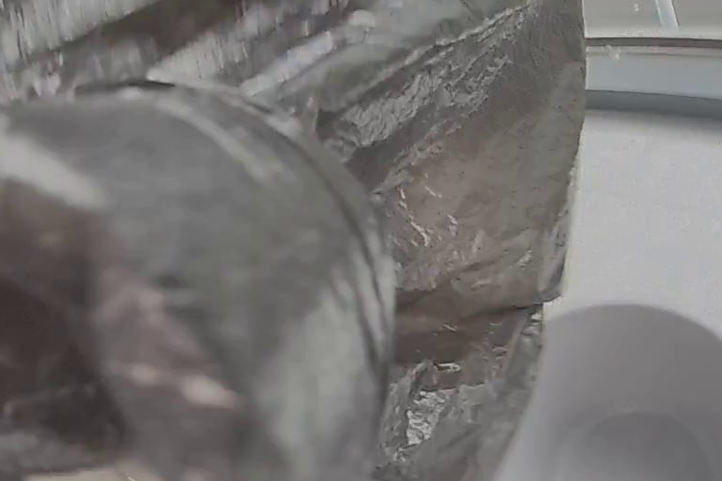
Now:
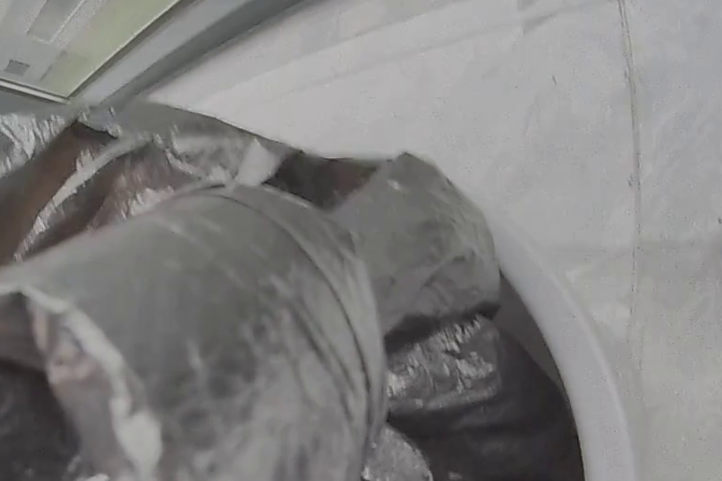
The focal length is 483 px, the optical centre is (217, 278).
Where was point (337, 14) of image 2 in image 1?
[586, 136]
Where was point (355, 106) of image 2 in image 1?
[582, 218]
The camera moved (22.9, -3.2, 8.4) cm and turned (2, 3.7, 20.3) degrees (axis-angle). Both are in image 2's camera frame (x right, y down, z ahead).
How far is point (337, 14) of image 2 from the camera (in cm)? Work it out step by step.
Same point in image 1: (586, 136)
Lens distortion: too large to triangulate
Depth by eye ≈ 48.0 cm
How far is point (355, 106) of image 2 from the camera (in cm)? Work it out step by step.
Same point in image 1: (582, 218)
Lens distortion: too large to triangulate
Depth by eye ≈ 45.3 cm
